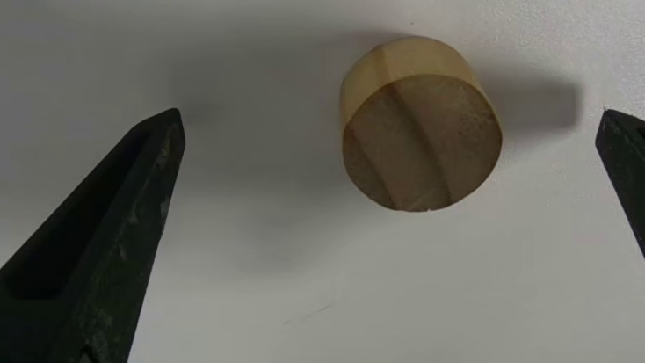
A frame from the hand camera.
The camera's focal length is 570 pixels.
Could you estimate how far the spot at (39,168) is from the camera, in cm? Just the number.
14.0
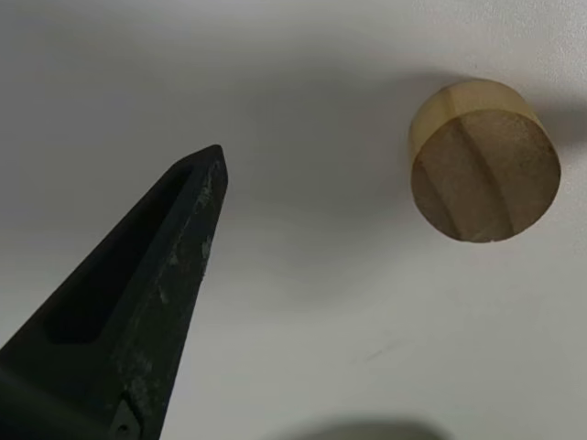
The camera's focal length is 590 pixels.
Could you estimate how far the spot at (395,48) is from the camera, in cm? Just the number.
13.1
